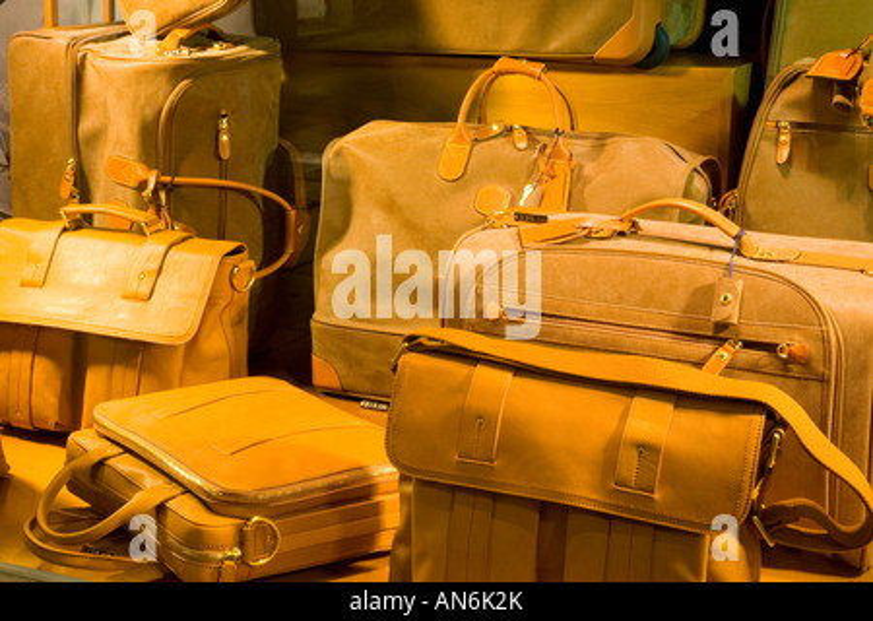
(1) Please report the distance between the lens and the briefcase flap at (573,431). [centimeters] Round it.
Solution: 199 cm.
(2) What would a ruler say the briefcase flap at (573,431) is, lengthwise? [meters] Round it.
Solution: Estimated 0.38 m.
